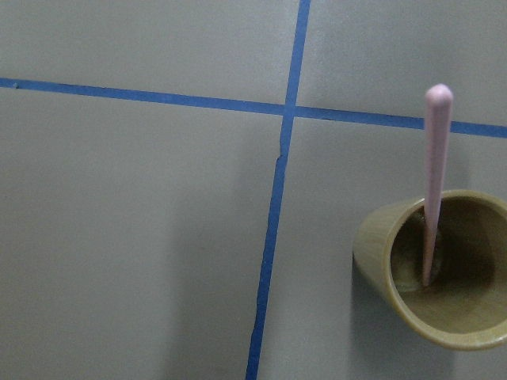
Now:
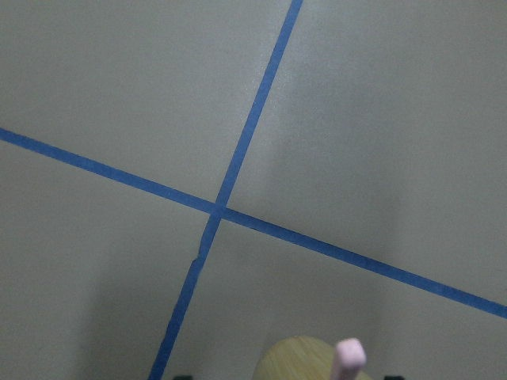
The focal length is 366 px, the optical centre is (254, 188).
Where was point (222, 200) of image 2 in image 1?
[291, 101]
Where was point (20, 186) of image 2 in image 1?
[118, 130]
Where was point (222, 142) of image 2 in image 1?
[278, 47]
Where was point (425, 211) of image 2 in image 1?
[496, 62]
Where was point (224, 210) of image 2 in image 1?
[295, 109]
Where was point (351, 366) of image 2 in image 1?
[440, 103]
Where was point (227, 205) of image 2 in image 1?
[296, 103]
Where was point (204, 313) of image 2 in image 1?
[298, 201]
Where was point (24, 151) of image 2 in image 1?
[114, 100]
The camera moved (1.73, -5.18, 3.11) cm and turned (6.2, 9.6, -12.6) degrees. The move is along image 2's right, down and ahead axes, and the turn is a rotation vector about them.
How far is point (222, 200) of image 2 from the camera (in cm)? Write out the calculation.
Match in image 1: (291, 101)
Lens distortion: small
Corrected for the turn = (291, 101) rotated by (-6.2, -9.6, 12.6) degrees = (243, 145)
Shift in y = 145 - 200 = -55 px
Pixels from centre = 145 - 188 = -43 px
Depth = (focal length · move down - pixels from centre · move ahead) / shift = (366 · (-5.18) - (-43) · 3.11) / (-55) = (-1895.88 - (-133.73)) / (-55) = -1762.15 / (-55) = 32.0 cm
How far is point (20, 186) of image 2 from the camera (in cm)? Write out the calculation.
Match in image 1: (118, 130)
Lens distortion: small
Corrected for the turn = (118, 130) rotated by (-6.2, -9.6, 12.6) degrees = (59, 130)
Shift in y = 130 - 186 = -56 px
Pixels from centre = 130 - 188 = -58 px
Depth = (focal length · move down - pixels from centre · move ahead) / shift = (366 · (-5.18) - (-58) · 3.11) / (-56) = (-1895.88 - (-180.38)) / (-56) = -1715.5 / (-56) = 30.6 cm
